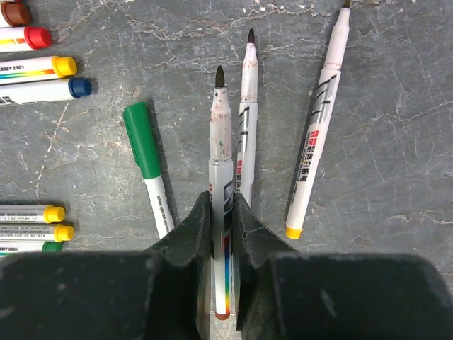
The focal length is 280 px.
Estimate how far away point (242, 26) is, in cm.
14.2
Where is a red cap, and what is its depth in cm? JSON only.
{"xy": [38, 38], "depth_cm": 13.4}
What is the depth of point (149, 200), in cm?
17.1
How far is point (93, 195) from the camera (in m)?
0.169
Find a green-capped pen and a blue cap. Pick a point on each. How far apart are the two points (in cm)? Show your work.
Green-capped pen: at (136, 118), depth ~ 14.5 cm
Blue cap: at (79, 86), depth ~ 14.1 cm
Difference across the image ~ 3.2 cm
Depth difference = 14.5 - 14.1 = 0.4 cm
Straight-line distance = sqrt(difference across the image**2 + depth difference**2) = sqrt(3.2**2 + 0.4**2) = 3.2 cm
